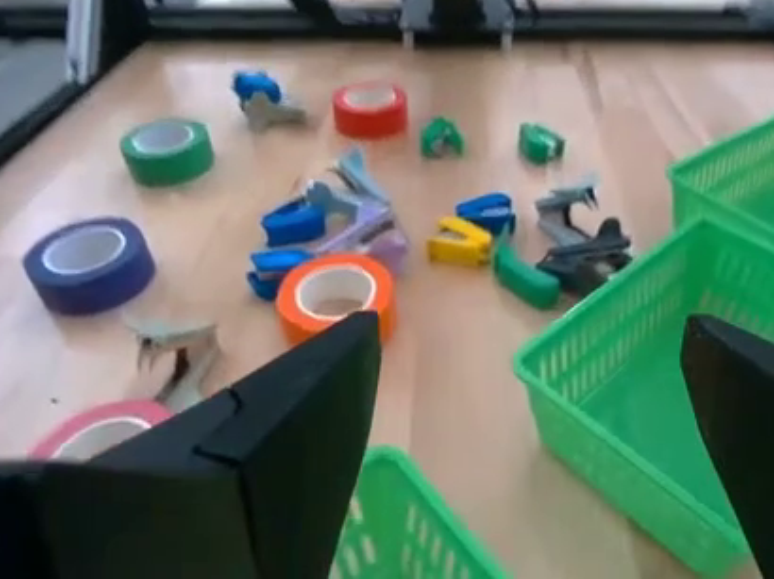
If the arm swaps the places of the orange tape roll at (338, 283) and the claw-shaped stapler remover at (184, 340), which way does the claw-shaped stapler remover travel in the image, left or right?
right
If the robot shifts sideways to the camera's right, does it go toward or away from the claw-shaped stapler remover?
away from
